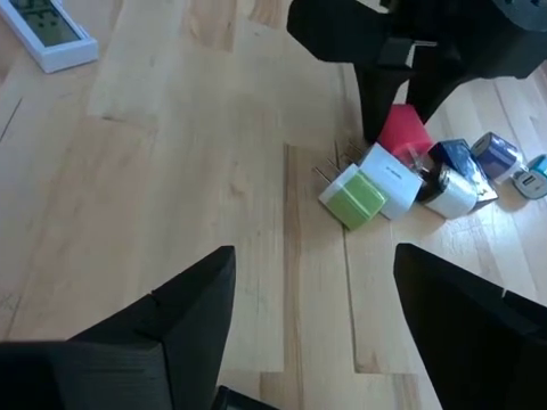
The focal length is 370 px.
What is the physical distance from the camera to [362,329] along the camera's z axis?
0.23 meters

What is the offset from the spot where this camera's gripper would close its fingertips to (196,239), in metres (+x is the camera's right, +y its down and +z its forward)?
(-0.060, 0.003, 0.111)

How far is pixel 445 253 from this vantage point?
27.7 centimetres

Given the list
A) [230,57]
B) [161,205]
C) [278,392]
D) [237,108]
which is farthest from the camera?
[230,57]

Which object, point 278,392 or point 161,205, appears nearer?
point 278,392

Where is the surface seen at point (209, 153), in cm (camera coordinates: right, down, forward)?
(-4.3, -3.5, 25.0)

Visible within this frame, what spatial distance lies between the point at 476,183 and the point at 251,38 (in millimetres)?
228

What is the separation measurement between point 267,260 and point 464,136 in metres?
0.25

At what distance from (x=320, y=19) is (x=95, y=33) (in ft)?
0.54

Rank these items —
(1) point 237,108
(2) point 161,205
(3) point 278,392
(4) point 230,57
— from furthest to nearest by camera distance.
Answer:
(4) point 230,57, (1) point 237,108, (2) point 161,205, (3) point 278,392

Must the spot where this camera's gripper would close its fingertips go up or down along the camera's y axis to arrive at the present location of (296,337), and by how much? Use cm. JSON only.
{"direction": "down", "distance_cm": 5.8}

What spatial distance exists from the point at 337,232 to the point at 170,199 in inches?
4.42

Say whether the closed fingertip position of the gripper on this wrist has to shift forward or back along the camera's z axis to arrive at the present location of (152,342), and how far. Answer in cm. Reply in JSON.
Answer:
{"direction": "back", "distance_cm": 5.0}

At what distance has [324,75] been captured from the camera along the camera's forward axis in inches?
12.85

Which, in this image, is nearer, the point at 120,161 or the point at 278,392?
the point at 278,392

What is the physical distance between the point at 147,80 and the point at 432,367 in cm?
24.9

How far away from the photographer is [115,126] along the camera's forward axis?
23.6 cm

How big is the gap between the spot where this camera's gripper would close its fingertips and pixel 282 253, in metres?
0.12

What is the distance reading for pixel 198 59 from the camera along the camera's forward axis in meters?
0.29

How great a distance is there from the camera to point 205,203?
23.2cm

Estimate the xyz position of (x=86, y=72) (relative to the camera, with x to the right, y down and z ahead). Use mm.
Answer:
(-123, -88, 247)

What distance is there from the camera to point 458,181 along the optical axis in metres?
0.28

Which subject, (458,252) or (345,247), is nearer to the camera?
(345,247)

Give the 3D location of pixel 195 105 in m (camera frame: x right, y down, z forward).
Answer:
(-0.055, -0.071, 0.264)

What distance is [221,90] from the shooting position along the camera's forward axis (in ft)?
0.92

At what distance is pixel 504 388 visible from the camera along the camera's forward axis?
6.1 cm

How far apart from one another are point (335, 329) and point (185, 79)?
0.20 meters
